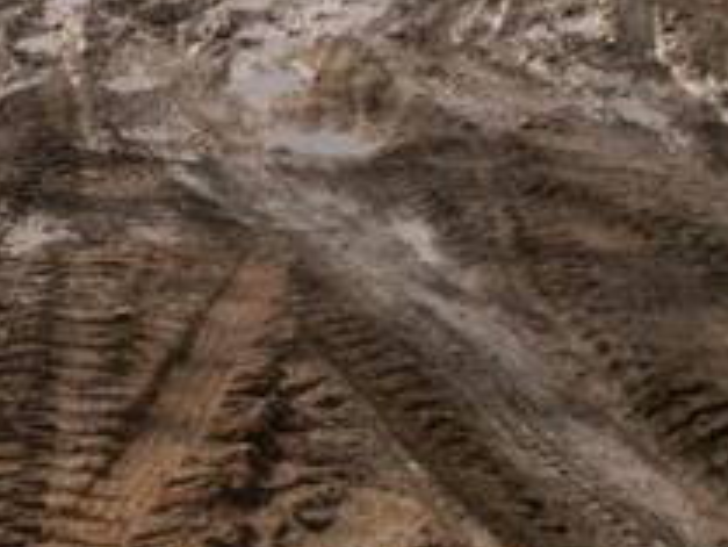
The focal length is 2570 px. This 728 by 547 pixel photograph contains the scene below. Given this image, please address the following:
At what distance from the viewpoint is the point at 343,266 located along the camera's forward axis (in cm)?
840

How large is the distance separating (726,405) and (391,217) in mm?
2853

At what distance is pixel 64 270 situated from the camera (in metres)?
8.25

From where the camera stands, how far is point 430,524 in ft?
18.5

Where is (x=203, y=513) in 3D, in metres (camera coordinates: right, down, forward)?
(-0.35, 0.53, 5.63)

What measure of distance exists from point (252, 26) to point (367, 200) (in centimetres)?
651

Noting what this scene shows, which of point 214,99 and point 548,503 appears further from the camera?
point 214,99

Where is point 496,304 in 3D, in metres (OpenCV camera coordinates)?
(0.39, 0.09, 7.86)

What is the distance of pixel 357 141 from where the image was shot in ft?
37.1

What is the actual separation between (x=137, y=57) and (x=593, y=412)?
816 cm

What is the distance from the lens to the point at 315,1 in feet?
57.5

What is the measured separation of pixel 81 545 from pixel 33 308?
2.33 meters

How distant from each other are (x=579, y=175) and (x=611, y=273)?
191cm

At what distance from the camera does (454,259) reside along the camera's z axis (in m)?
8.56

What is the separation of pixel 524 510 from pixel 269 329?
1.81m

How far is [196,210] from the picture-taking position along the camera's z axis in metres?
9.43

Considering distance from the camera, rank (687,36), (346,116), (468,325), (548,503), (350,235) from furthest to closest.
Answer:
(687,36), (346,116), (350,235), (468,325), (548,503)

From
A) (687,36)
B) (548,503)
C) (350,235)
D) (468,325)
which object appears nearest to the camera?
(548,503)

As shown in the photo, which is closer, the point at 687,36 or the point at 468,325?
the point at 468,325

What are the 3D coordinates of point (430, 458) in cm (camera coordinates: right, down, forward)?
(15, 44, 616)

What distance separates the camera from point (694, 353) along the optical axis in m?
7.22

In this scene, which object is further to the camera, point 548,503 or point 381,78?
point 381,78

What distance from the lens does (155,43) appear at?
49.6ft
